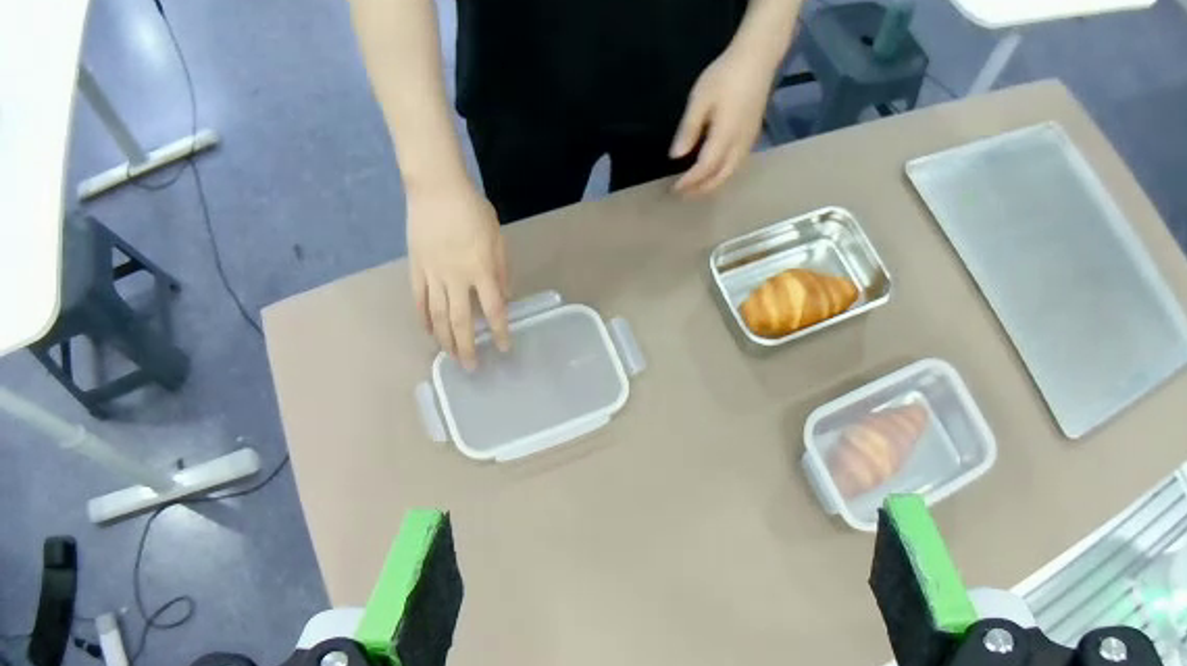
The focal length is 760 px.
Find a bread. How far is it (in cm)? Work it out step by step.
Position in the image: (877, 446)
Edges: (866, 417), (895, 475)
Apparent size = √((895 - 866)² + (475 - 417)²) = 65 px
Actual size ≈ 6.9 cm
Depth = focal length × actual size / apparent size = 760 × 6.9 / 65 = 80.7 cm
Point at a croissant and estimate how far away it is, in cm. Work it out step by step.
Position in the image: (794, 300)
Edges: (787, 272), (809, 326)
Apparent size = √((809 - 787)² + (326 - 272)²) = 58 px
Actual size ≈ 6.2 cm
Depth = focal length × actual size / apparent size = 760 × 6.2 / 58 = 81.2 cm
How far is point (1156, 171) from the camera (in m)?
2.28
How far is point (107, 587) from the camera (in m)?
1.37
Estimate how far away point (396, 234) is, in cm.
184.6
